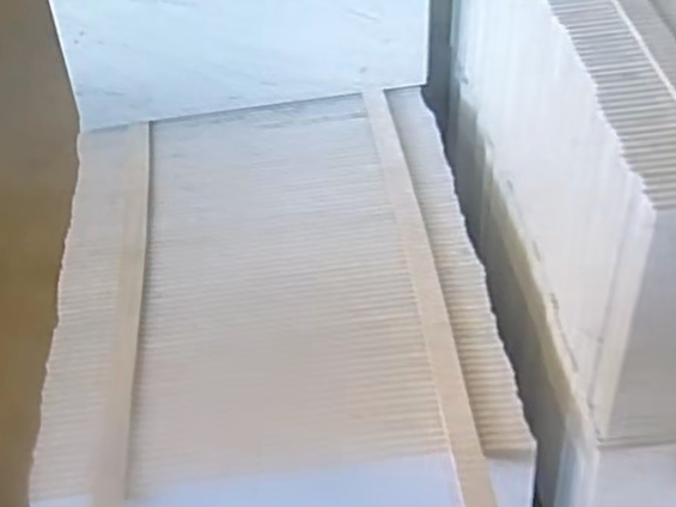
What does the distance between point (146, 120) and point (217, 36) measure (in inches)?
7.26

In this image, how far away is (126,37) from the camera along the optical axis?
3.881 ft

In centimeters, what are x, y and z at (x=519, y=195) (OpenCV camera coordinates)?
(25.8, -8.3, 114.1)

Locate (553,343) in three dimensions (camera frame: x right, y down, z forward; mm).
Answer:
(281, 121, 1046)

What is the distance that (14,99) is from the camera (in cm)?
233.5

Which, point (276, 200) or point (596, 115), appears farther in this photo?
point (276, 200)

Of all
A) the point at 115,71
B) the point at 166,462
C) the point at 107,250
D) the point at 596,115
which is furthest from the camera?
the point at 115,71

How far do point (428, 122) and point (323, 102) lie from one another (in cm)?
18.3

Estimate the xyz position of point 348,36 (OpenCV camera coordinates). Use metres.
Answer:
(0.012, -0.351, 1.247)

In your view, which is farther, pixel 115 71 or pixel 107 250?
pixel 115 71

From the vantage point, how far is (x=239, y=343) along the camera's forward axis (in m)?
1.010

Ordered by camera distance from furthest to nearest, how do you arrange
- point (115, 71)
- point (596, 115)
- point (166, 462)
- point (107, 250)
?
point (115, 71), point (107, 250), point (166, 462), point (596, 115)

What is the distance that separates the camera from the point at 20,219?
1753mm

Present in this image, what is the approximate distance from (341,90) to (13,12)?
5.002ft

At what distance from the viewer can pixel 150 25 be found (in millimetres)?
1182

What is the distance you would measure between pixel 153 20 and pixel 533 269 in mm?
690

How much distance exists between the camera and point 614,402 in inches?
33.89

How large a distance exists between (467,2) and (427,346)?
23.62 inches

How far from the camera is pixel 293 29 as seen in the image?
1228mm

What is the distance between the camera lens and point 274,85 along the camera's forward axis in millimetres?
1279

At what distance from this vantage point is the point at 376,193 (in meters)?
1.170

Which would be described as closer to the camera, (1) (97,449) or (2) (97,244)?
(1) (97,449)

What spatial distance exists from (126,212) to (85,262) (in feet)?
0.338
